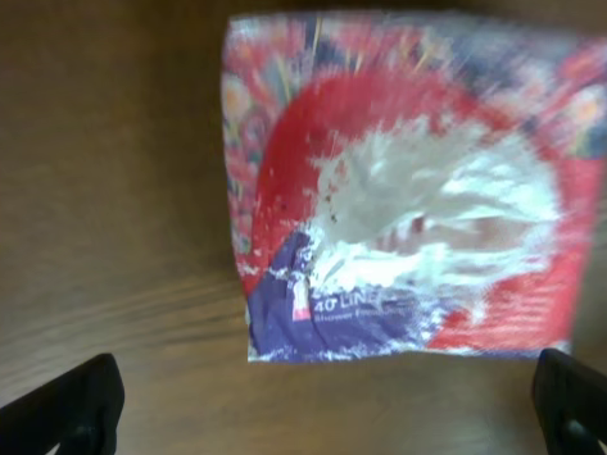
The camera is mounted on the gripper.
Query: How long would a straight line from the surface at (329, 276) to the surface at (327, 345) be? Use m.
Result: ~0.030 meters
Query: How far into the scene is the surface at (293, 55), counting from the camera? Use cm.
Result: About 11.7 centimeters.
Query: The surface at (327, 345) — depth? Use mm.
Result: It's 149 millimeters away.
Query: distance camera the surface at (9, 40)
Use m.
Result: Depth: 0.165 meters.
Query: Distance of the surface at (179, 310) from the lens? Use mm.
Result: The surface at (179, 310) sits about 207 millimeters away.
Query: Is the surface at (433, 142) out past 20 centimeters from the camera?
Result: No
